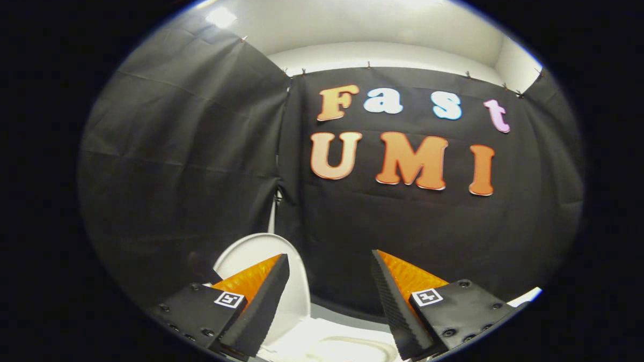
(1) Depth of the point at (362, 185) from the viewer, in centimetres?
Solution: 101.7 centimetres
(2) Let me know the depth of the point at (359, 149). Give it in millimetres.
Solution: 1046 millimetres
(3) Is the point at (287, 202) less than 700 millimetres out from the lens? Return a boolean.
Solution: false
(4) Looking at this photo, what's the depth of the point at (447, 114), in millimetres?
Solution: 802 millimetres
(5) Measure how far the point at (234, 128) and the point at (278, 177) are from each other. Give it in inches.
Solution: 22.0 inches
